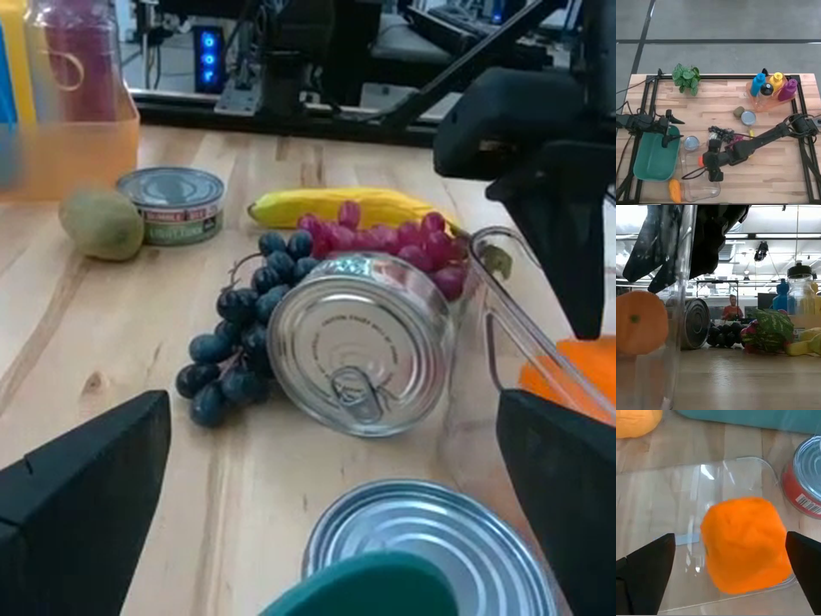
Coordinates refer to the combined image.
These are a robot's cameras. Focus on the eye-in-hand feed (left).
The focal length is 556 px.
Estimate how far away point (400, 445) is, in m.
0.274
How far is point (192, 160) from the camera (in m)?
0.593
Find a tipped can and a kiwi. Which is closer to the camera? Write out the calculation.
Tipped can: pixel (360, 343), depth ≈ 24.9 cm
Kiwi: pixel (101, 223), depth ≈ 38.0 cm
Comparison: 24.9 < 38.0
Closer: tipped can
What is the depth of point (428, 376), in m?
0.247
